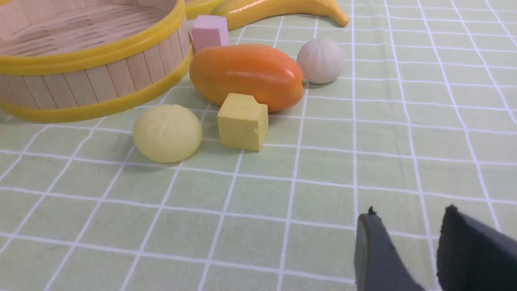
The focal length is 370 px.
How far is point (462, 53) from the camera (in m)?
0.410
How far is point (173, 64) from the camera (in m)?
0.381
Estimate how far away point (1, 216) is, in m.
0.274
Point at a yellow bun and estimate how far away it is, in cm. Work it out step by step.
Location: (167, 131)
Opposite edges: (133, 133), (202, 133)
Apparent size = 202 - 133 = 69 px
True size ≈ 5.4 cm
Depth = focal length · true size / apparent size = 370 · 5.4 / 69 = 29.0 cm
